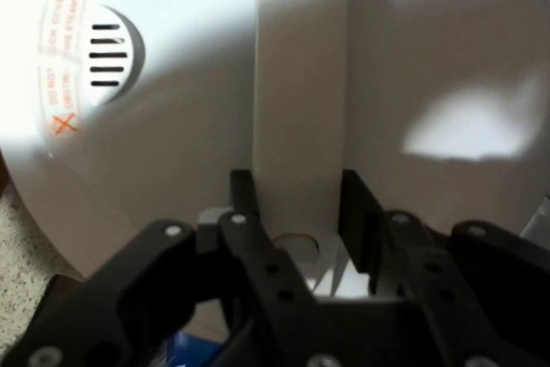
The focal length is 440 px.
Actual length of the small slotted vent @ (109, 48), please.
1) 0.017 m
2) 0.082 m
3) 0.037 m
3) 0.037 m
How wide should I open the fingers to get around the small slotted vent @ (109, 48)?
0.019 m.
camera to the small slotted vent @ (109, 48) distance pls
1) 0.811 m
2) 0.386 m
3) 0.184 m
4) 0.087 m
3) 0.184 m
